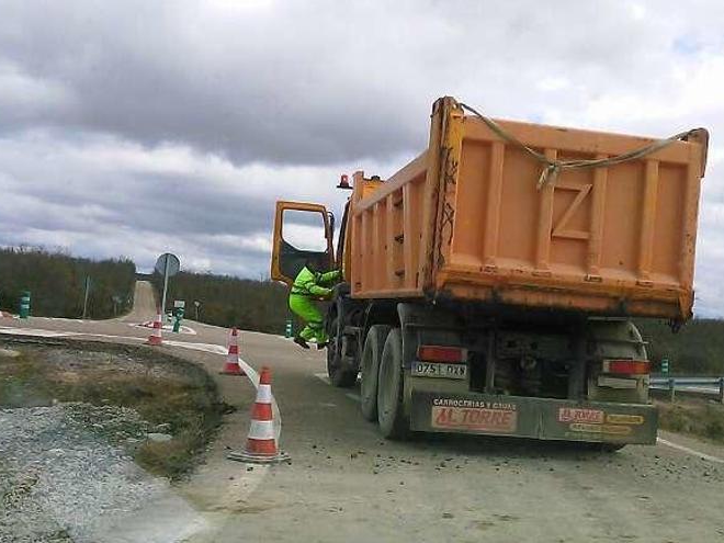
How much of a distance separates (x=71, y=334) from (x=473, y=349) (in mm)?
16412

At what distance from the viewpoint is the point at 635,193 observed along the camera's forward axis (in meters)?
8.46

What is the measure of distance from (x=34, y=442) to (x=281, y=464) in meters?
2.34

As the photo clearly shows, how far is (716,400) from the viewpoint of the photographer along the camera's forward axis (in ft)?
84.5

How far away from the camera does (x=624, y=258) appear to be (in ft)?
27.6

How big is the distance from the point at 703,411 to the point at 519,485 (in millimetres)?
14735

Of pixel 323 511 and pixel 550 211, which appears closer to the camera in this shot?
pixel 323 511

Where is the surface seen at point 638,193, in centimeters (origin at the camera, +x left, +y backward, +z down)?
(-258, -845, -73)

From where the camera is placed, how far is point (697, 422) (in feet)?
58.5

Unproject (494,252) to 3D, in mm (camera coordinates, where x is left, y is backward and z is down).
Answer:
(-1186, -8194, -167)

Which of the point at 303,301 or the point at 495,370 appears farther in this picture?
the point at 303,301

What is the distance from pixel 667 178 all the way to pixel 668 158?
19 cm

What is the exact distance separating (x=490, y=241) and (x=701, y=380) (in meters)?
17.9

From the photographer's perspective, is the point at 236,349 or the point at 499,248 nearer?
the point at 499,248

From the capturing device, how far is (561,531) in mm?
6001

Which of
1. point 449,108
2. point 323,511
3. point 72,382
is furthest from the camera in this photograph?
point 72,382

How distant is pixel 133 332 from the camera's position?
26.7 m

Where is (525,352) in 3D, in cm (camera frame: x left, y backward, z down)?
(-167, -928, 83)

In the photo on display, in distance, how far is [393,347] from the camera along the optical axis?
971 cm

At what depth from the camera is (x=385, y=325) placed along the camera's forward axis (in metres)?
10.8

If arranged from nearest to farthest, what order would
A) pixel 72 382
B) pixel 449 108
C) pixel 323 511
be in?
pixel 323 511
pixel 449 108
pixel 72 382

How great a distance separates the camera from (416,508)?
6544mm

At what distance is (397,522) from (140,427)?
4.90 metres
